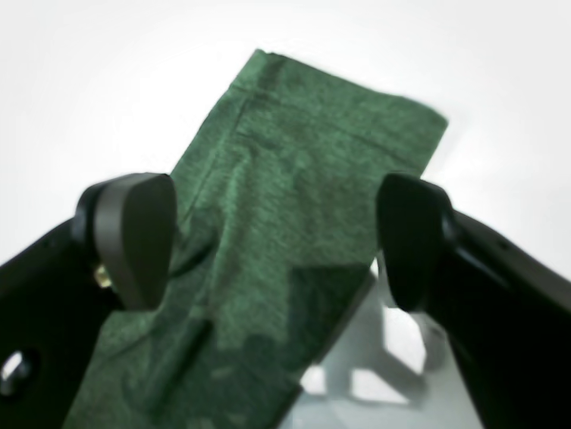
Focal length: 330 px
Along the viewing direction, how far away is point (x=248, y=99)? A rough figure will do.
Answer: 17 cm.
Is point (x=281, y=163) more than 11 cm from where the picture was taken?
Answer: Yes.
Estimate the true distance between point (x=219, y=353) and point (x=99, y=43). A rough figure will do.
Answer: 20 cm.
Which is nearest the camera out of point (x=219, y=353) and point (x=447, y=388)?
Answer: Point (x=447, y=388).
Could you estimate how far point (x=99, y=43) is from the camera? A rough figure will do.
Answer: 21 cm.
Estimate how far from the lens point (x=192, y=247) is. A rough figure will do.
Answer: 16 cm.
